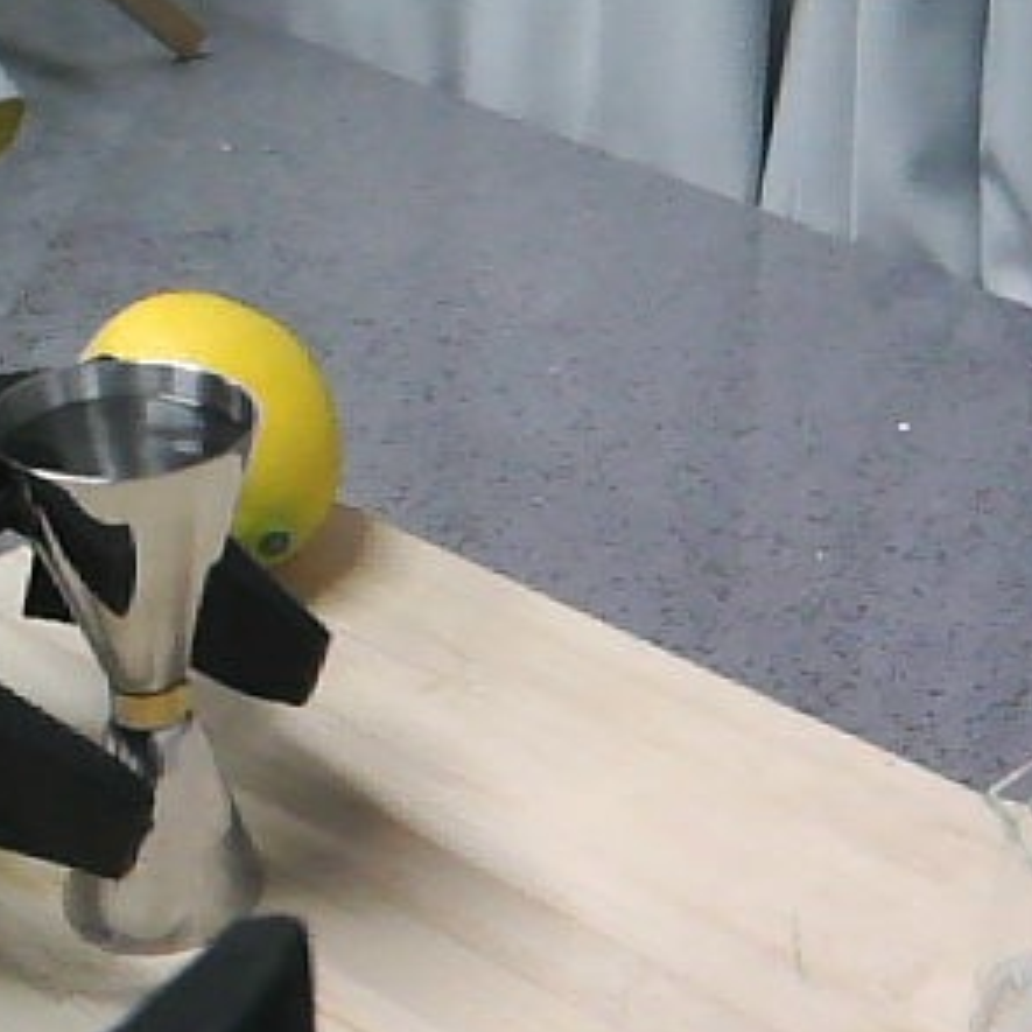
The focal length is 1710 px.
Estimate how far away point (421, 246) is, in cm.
72.0
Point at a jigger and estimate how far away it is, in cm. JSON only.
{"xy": [127, 449], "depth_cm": 31.5}
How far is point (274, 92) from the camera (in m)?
0.858
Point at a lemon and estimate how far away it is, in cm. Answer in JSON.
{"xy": [180, 327], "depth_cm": 45.4}
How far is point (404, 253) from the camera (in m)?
0.711
